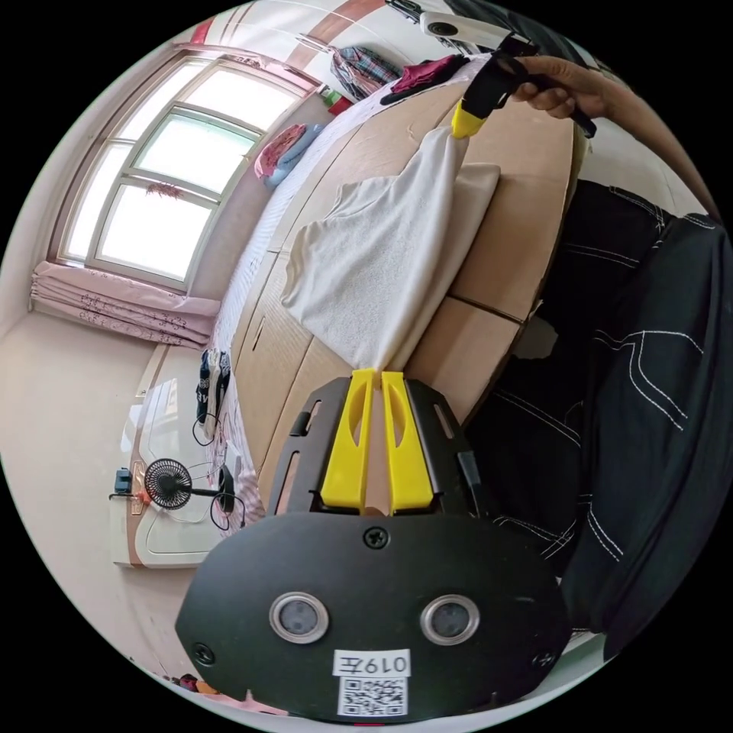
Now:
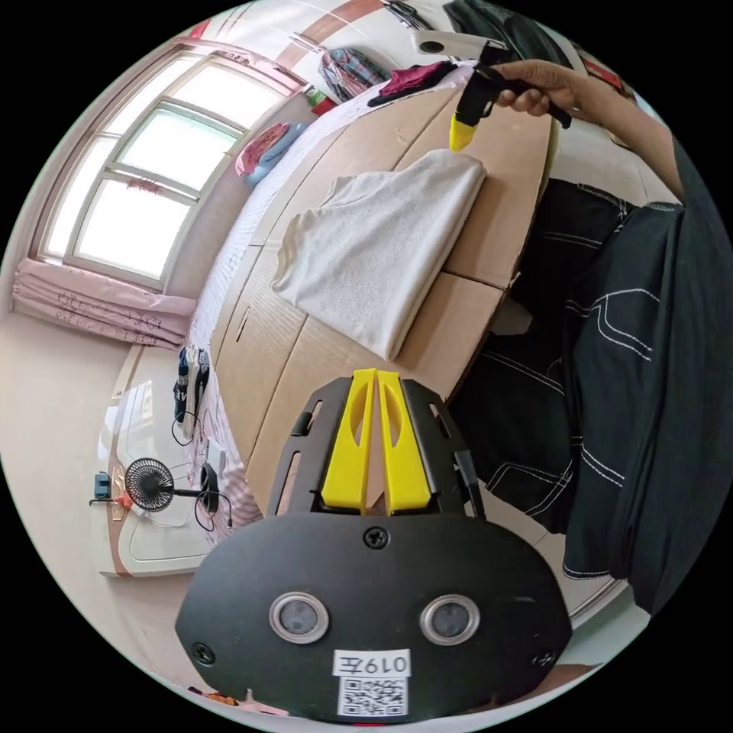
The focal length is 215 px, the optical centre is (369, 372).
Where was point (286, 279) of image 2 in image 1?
[294, 294]
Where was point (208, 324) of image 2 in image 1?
[230, 326]
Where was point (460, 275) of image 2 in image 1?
[473, 303]
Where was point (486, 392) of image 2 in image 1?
[491, 438]
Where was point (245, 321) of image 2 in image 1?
[260, 330]
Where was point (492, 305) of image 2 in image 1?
[507, 340]
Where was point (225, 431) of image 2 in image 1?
[241, 437]
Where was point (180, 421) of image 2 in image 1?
[202, 421]
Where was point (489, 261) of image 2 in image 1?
[506, 287]
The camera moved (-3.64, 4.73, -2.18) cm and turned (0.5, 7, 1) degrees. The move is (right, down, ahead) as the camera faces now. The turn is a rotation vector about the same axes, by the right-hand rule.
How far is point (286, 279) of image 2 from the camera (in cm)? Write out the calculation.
In image 1: (294, 294)
Lens distortion: too large to triangulate
Depth by eye ~ 48.7 cm
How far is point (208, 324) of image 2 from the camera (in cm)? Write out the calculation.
In image 1: (230, 326)
Lens distortion: too large to triangulate
Depth by eye ~ 133.1 cm
